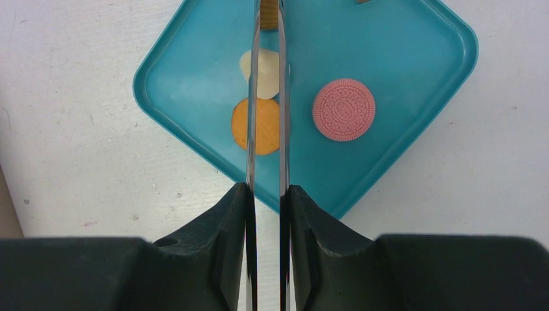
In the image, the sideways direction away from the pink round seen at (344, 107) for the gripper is left.
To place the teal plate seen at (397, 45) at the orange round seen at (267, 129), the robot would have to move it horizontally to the left in the image.
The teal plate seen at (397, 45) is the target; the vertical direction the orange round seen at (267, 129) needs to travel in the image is up.
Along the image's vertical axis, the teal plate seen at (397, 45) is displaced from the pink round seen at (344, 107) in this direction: up.
